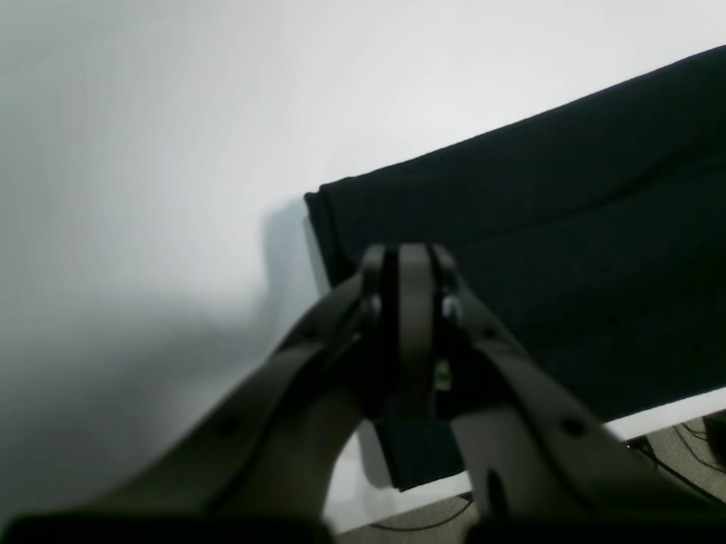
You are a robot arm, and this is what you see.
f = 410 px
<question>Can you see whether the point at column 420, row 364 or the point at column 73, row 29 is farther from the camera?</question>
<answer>The point at column 73, row 29.</answer>
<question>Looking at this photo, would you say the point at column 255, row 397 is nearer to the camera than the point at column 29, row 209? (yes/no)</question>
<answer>Yes.</answer>
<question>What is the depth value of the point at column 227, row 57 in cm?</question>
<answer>24.1 cm.</answer>
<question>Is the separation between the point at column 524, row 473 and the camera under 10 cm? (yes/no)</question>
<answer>Yes.</answer>
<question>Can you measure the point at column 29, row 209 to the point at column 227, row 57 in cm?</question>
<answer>14.9 cm.</answer>
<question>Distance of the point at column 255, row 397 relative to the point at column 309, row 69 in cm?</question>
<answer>21.0 cm.</answer>
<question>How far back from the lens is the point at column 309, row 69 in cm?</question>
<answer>23.2 cm.</answer>
